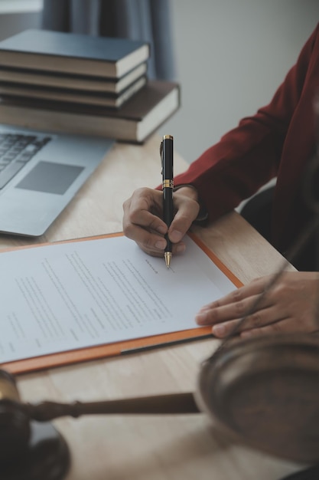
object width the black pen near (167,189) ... 10 mm
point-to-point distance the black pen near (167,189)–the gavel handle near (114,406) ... 318 mm
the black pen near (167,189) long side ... 144 mm
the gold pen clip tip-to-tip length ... 38 mm
